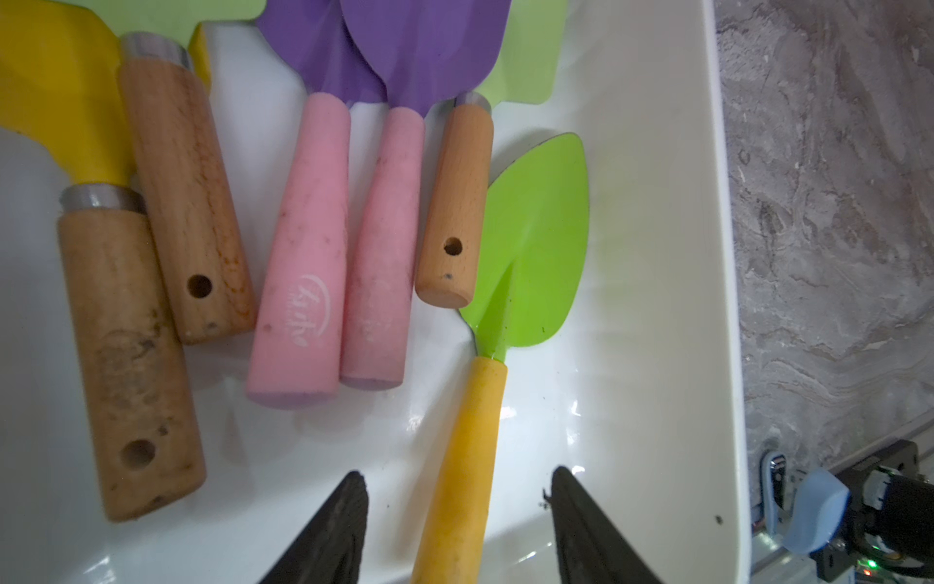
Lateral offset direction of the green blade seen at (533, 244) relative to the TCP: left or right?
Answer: right
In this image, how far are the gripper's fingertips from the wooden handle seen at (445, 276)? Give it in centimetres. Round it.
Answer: 6 centimeters
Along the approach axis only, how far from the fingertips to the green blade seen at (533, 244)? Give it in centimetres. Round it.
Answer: 9 centimeters
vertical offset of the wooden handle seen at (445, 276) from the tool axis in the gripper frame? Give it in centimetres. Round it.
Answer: 4 centimeters up
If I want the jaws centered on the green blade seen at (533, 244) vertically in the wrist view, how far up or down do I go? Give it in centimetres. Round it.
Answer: 4 centimeters up
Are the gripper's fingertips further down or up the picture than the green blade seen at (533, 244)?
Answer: down
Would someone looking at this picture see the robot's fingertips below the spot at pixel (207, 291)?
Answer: yes
